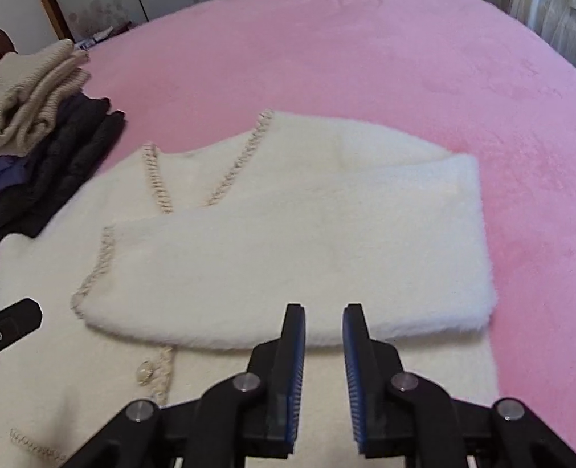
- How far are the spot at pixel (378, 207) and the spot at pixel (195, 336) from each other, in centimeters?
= 19.7
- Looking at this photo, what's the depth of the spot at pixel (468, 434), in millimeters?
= 63
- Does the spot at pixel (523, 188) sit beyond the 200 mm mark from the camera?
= Yes
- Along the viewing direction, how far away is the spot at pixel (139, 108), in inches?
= 25.1
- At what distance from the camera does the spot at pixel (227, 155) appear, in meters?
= 0.425
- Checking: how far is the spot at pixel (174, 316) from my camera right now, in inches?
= 11.8
